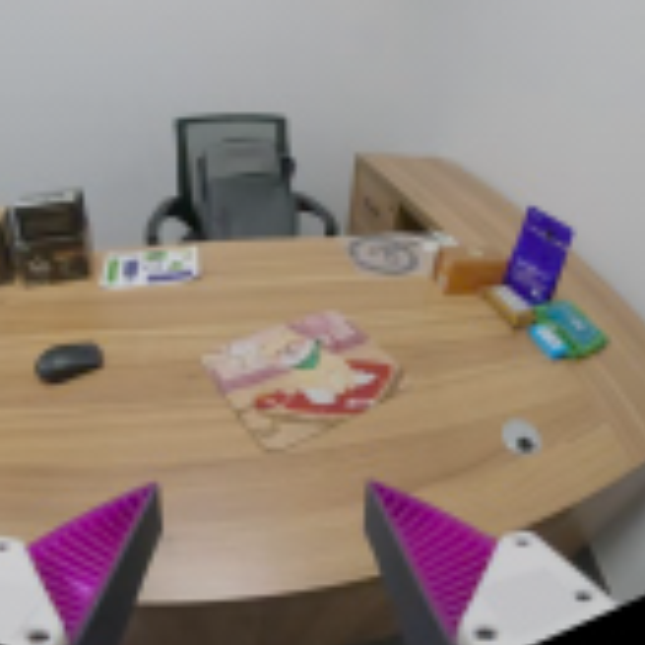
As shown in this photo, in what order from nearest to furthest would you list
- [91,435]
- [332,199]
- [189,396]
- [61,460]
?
1. [61,460]
2. [91,435]
3. [189,396]
4. [332,199]

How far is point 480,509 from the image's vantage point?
1.562ft

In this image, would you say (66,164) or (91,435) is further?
(66,164)

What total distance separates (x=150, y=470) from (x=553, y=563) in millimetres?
472

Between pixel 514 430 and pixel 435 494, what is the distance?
182 millimetres

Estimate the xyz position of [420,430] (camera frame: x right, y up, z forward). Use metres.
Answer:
(0.138, -0.147, 0.572)

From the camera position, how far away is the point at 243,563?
0.391 metres

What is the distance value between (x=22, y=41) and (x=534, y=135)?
2.081 meters

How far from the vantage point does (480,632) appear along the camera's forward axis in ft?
0.220

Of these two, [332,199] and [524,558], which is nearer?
[524,558]

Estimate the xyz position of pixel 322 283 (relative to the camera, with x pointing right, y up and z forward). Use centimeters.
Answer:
(0.1, 7.6, 83.2)

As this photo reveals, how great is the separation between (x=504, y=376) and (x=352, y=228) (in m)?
1.218

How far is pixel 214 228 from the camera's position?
4.511 feet

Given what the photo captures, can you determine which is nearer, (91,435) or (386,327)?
(91,435)

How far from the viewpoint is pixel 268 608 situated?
39.9cm

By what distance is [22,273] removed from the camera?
2.257 ft

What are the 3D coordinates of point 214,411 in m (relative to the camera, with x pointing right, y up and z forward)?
(-0.141, -0.117, 0.549)

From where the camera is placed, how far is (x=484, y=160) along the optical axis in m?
1.559

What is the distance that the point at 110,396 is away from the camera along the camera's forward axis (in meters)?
0.539

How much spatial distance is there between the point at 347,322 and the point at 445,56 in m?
1.577

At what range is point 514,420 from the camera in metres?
0.602

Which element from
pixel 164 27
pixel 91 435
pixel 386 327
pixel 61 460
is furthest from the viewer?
pixel 164 27

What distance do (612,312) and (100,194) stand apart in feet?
6.674
